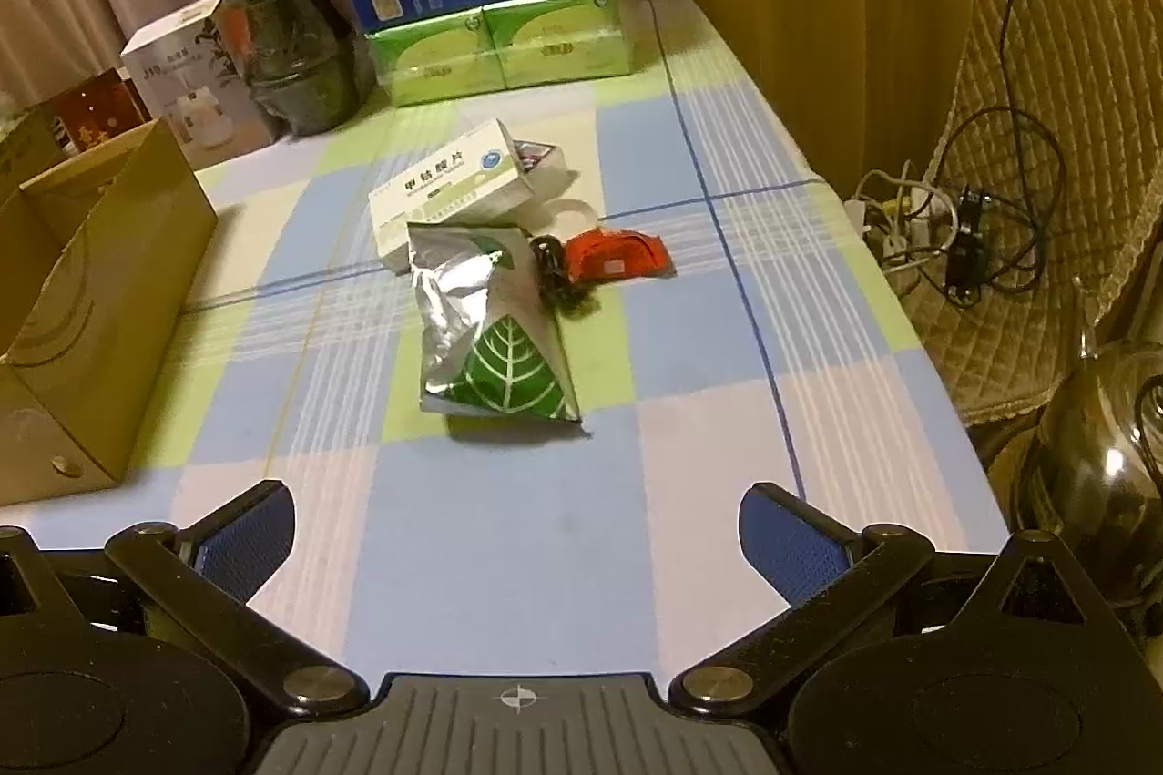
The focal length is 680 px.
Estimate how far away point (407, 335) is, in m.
0.45
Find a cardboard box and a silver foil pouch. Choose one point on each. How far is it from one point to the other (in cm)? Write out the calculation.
Cardboard box: at (15, 394), depth ≈ 34.3 cm
Silver foil pouch: at (491, 341), depth ≈ 36.5 cm
Difference in the image plane ≈ 30.2 cm
Depth difference = 36.5 − 34.3 = 2.2 cm
Total distance = √(difference in the image plane² + depth difference²) = √(30.2² + 2.2²) = 30.3 cm
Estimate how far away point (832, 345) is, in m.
0.35
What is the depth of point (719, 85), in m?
0.59
